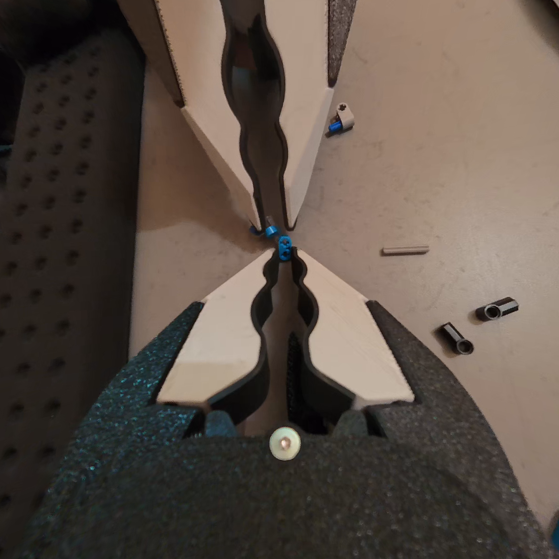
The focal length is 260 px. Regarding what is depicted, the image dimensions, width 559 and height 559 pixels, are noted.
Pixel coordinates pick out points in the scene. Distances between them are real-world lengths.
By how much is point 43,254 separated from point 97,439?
0.167m

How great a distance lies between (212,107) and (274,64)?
0.033m

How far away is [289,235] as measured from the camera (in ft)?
0.523

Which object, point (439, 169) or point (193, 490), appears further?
point (439, 169)

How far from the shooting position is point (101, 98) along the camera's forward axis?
0.635 ft

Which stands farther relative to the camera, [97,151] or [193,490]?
[97,151]

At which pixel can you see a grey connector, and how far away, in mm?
(342,119), 161 mm

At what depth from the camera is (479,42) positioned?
16.0 centimetres

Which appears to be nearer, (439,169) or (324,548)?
(324,548)

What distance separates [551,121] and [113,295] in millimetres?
274

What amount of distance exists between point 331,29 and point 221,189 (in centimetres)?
10.5

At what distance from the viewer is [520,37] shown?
0.154 m

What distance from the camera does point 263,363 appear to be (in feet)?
0.238

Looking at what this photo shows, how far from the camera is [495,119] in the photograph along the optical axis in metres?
0.147

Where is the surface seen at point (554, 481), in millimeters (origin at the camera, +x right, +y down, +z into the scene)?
(117, 86, 107)

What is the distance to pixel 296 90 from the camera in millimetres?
108

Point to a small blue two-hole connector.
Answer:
(284, 246)

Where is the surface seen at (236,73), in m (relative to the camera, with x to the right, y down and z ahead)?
(-0.032, -0.157, 0.198)

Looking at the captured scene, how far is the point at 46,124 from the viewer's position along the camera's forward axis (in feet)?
0.653
